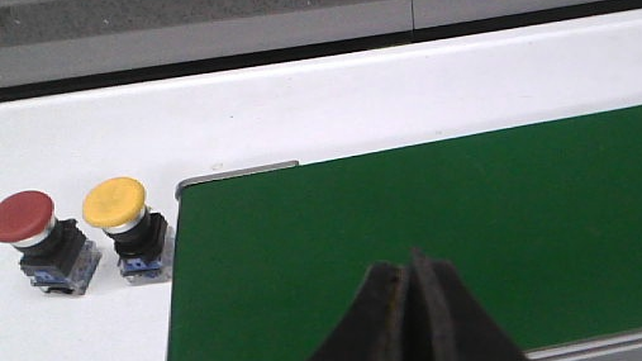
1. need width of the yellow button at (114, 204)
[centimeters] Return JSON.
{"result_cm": 3.7}
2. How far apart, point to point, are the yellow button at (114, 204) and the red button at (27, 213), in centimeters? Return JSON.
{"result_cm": 5.3}
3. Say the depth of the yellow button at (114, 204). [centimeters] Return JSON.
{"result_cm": 38.3}
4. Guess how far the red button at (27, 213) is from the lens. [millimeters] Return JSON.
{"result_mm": 383}
